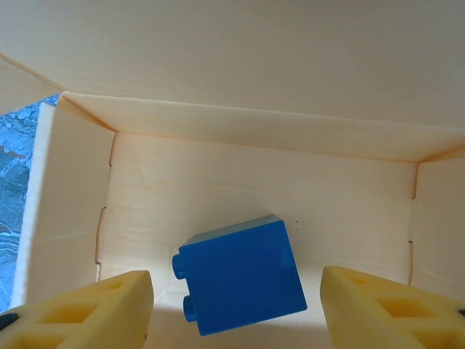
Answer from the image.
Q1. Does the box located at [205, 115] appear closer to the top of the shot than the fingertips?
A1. Yes.

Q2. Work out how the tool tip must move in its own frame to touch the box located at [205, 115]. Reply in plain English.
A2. Go 0.010 m to the left, 0.048 m up and 0.028 m forward.

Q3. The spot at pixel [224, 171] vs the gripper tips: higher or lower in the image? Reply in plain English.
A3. The spot at pixel [224, 171] is higher in the image.

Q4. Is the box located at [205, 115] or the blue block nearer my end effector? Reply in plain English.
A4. closer: the blue block

